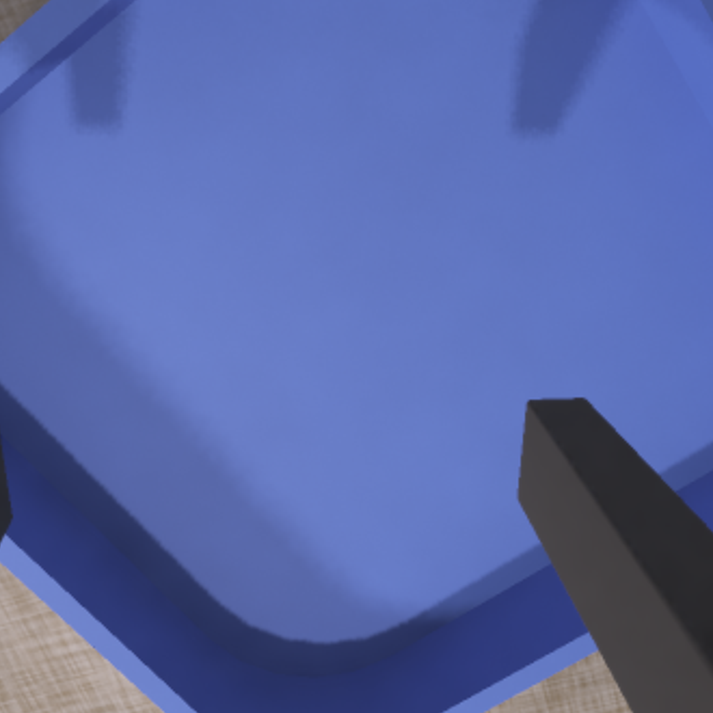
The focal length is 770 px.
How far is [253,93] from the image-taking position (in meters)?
0.161

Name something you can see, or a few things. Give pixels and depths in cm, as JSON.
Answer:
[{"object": "tray", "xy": [368, 251], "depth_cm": 17.9}]

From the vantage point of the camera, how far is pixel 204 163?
0.167 meters

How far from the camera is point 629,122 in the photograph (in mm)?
171

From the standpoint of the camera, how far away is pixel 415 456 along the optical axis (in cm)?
20.4

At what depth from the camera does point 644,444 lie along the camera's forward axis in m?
0.208

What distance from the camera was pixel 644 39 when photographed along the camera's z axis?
0.538 ft

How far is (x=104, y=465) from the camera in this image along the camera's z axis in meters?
0.198
